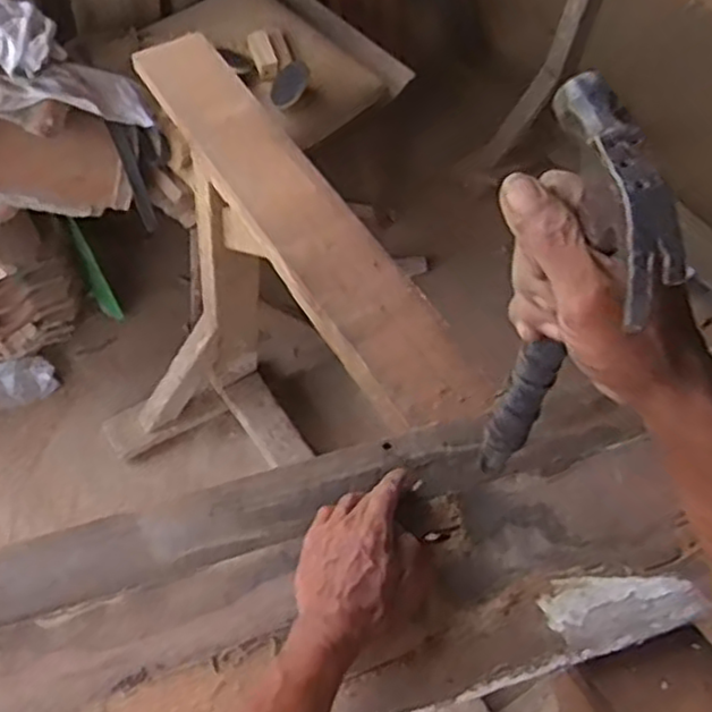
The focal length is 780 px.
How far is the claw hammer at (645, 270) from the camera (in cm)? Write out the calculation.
Edges: (583, 71), (500, 471)
Physical size across the view ≈ 24.0 cm
Size in pixels = √((583 − 500)² + (471 − 71)²) = 409 px
Depth = focal length × physical size / size in pixels = 780 × 24.0 / 409 = 45.8 cm
